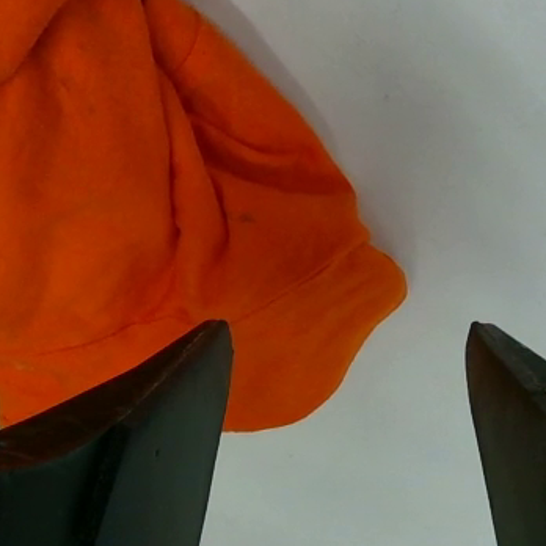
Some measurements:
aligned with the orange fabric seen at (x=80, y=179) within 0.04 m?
no

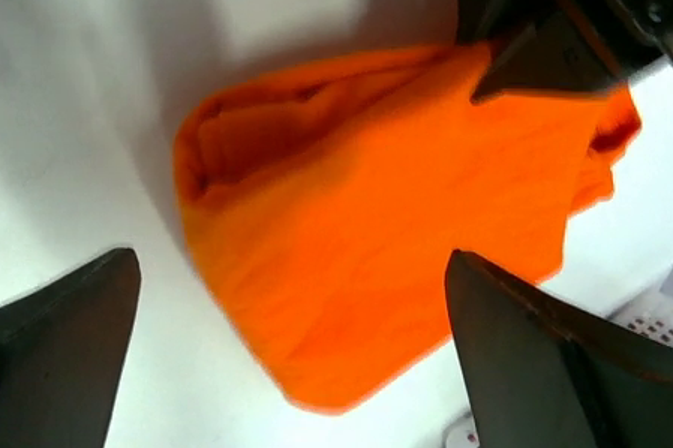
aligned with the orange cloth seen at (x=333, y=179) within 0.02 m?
no

